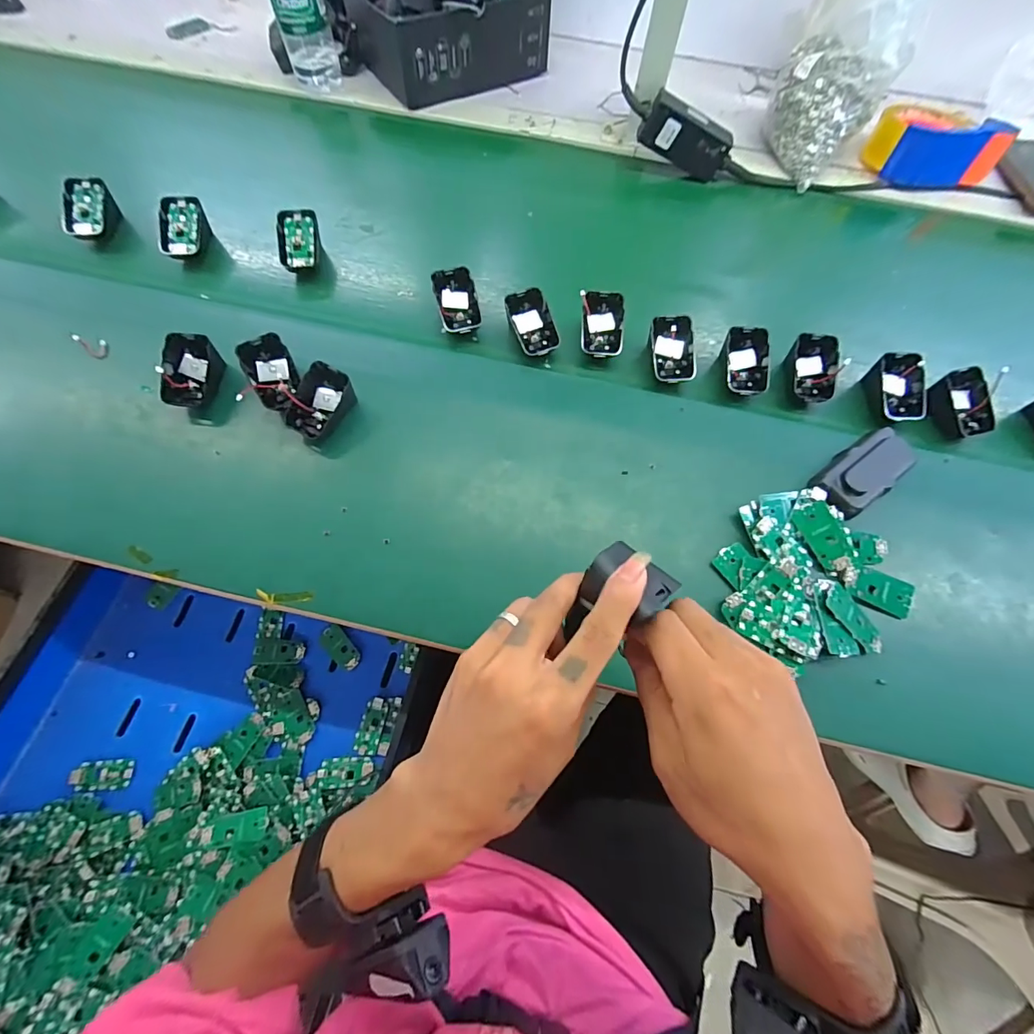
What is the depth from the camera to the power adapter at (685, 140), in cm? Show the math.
Edges: (648, 113), (724, 164)
True size across the line of sight ≈ 11.8 cm
Size in pixels = sqrt((724 - 648)^2 + (164 - 113)^2) = 92 px
Focal length ≈ 450 px
Depth = focal length * true size / size in pixels = 450 * 11.8 / 92 = 57.7 cm
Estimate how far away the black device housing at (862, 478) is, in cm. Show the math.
Edges: (828, 503), (901, 437)
True size across the line of sight ≈ 9.3 cm
Size in pixels = sqrt((901 - 828)^2 + (503 - 437)^2) = 98 px
Depth = focal length * true size / size in pixels = 450 * 9.3 / 98 = 42.7 cm
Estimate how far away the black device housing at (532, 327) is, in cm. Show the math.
Edges: (520, 291), (544, 358)
True size across the line of sight ≈ 7.5 cm
Size in pixels = sqrt((544 - 520)^2 + (358 - 291)^2) = 71 px
Depth = focal length * true size / size in pixels = 450 * 7.5 / 71 = 47.5 cm
